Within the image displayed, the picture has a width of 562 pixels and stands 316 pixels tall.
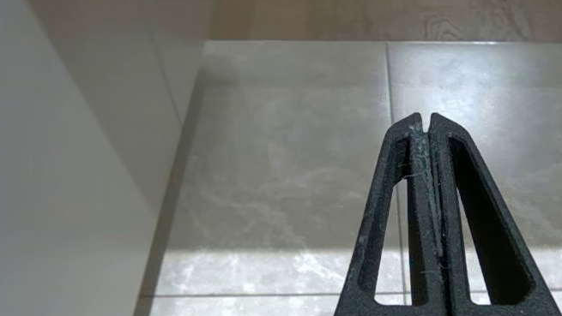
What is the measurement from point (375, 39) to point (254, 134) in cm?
37.6

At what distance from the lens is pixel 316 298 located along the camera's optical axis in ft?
2.755

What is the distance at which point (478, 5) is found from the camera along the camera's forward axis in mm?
1301

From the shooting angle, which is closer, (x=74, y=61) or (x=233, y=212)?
(x=74, y=61)

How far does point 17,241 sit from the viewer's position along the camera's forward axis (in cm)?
51.0

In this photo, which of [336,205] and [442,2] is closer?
[336,205]

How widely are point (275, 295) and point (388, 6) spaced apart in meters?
0.784

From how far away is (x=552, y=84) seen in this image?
1100mm

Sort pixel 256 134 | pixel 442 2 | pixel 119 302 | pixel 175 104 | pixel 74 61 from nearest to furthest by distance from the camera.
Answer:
pixel 74 61, pixel 119 302, pixel 175 104, pixel 256 134, pixel 442 2

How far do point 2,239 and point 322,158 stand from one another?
23.97 inches

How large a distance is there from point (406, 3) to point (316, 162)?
21.47 inches

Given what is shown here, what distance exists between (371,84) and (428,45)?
189mm

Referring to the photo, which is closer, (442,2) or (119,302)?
(119,302)

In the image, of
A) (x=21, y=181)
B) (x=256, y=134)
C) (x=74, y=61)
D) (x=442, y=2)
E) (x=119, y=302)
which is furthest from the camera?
(x=442, y=2)

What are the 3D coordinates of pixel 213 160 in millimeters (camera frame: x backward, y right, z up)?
(-1042, -116, -5)

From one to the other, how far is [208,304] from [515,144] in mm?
612

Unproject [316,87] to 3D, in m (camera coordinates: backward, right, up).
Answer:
(-1.146, 0.074, 0.142)

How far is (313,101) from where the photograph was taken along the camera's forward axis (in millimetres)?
1119

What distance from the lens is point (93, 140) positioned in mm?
644

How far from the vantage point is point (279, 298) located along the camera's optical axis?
848 millimetres

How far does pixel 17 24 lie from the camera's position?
50.6 cm

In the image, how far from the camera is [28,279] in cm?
52.4

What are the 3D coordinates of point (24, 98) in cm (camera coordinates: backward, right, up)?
(-51.8, -21.3, 5.1)
